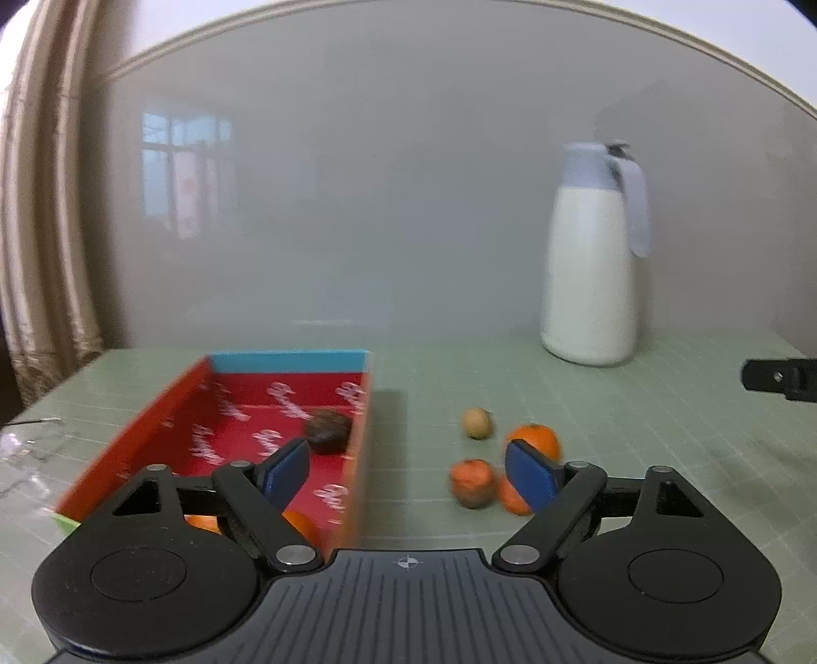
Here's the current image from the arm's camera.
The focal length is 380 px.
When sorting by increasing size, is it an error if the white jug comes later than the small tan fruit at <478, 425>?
no
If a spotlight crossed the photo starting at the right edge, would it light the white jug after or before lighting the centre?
before
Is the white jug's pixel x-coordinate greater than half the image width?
yes
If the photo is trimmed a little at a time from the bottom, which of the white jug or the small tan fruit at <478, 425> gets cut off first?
the small tan fruit
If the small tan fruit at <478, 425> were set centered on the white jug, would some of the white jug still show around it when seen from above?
yes
